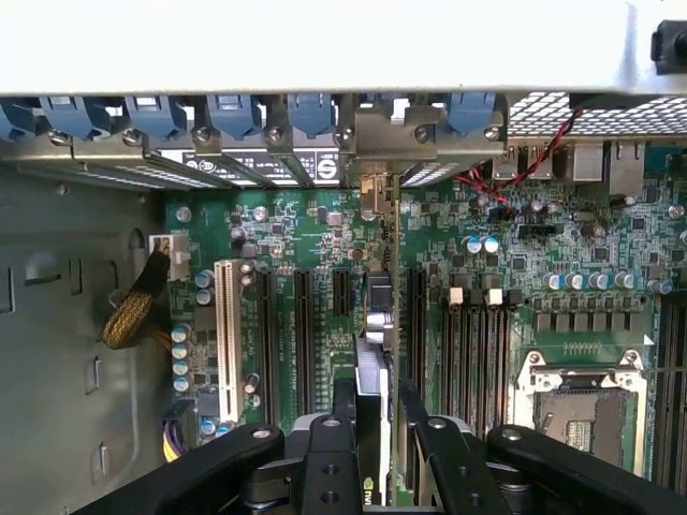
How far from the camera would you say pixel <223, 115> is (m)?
The depth is 0.106 meters.
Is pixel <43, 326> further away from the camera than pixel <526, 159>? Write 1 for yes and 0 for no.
0
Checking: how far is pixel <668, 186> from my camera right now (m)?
Roughly 0.230 meters.
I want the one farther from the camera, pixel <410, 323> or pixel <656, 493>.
I think pixel <410, 323>.
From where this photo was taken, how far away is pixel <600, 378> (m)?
I'd say 0.237 meters.
